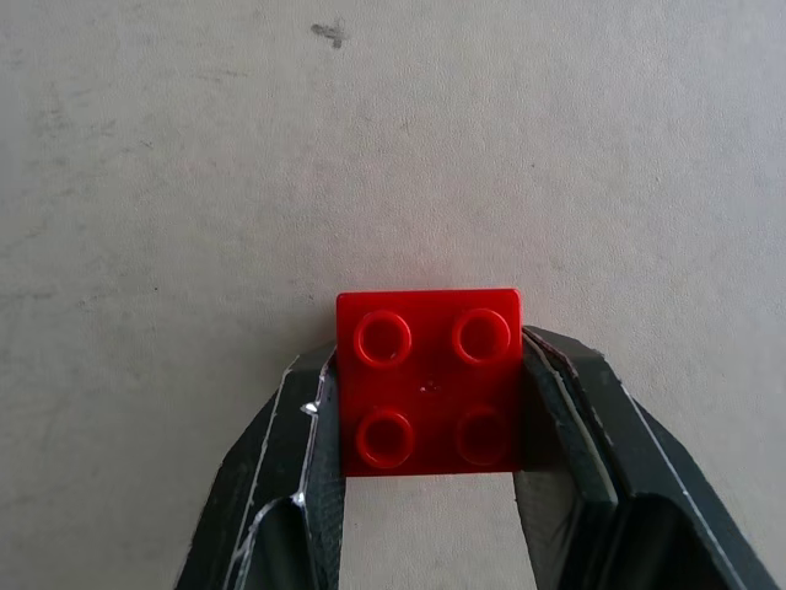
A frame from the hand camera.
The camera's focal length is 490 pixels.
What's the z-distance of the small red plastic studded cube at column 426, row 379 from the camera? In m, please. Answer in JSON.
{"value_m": 0.081}
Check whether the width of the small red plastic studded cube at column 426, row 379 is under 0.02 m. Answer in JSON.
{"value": false}
